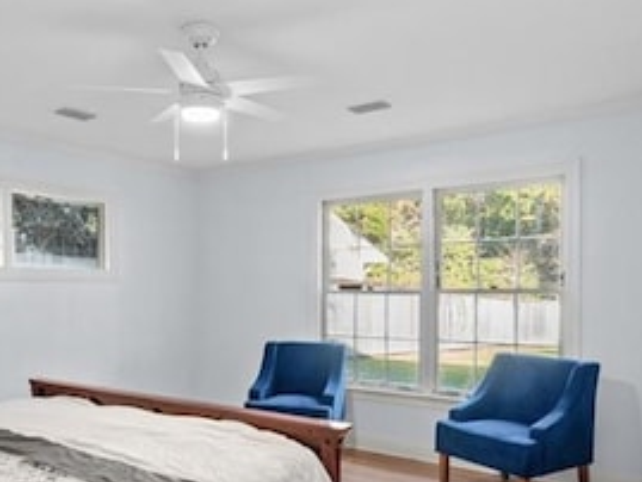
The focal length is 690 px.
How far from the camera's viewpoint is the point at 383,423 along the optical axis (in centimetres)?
543

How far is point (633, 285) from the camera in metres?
4.52

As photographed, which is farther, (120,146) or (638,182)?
(120,146)

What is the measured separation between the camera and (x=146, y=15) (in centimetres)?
288

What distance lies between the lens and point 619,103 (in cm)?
453

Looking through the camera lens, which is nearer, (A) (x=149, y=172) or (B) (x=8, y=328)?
(B) (x=8, y=328)

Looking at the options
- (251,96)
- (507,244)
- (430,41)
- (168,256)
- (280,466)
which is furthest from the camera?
(168,256)

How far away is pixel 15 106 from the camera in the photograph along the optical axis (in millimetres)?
4160

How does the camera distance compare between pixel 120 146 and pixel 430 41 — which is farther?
pixel 120 146

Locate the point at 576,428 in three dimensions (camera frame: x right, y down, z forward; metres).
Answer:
(1.46, 1.10, 4.16)

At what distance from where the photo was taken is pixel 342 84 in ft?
12.9

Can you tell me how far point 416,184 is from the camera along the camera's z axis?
5384 mm

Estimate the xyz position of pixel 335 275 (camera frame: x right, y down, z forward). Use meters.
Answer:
(0.09, 0.30, 5.83)

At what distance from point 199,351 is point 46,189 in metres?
2.15

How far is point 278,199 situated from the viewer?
6014 mm

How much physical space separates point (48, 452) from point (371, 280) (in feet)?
11.8

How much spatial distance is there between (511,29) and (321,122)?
5.73ft

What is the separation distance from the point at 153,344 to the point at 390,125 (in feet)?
9.03

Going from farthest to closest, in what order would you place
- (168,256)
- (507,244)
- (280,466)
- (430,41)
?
(168,256)
(507,244)
(430,41)
(280,466)

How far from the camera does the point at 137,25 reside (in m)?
2.97

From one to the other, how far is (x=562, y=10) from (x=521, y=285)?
2.32m

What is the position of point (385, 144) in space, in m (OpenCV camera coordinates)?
(0.46, -0.73, 5.46)

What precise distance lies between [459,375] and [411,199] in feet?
4.55
